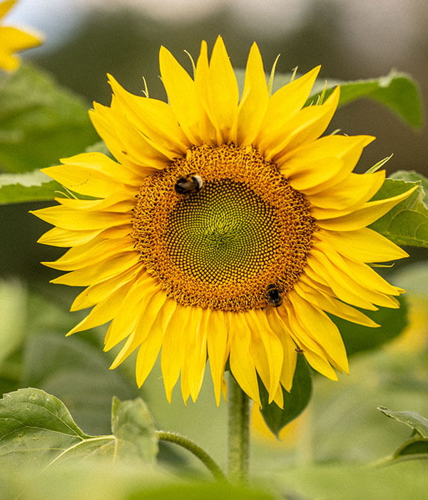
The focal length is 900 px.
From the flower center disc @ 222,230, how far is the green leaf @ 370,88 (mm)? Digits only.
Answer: 117
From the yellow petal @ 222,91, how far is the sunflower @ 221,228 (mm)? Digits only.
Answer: 84
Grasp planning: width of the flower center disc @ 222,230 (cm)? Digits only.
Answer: 9.8
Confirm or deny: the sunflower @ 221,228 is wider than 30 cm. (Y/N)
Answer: N
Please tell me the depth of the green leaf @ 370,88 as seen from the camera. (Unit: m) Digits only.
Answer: 0.511
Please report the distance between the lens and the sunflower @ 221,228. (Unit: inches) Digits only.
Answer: 19.8
